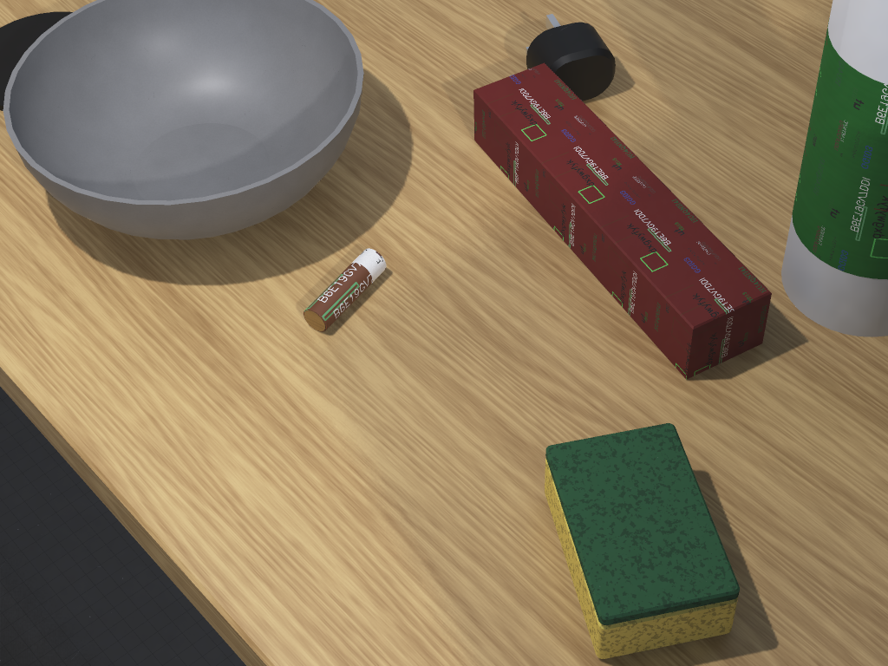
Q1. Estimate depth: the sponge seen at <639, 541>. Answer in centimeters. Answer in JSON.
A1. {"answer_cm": 62.2}

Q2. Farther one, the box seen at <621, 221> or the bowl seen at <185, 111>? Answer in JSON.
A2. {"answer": "bowl"}

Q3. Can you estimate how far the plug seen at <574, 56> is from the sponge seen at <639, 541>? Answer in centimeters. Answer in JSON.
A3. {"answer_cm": 31.5}

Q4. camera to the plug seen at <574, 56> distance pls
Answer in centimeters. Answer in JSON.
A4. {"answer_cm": 83.2}

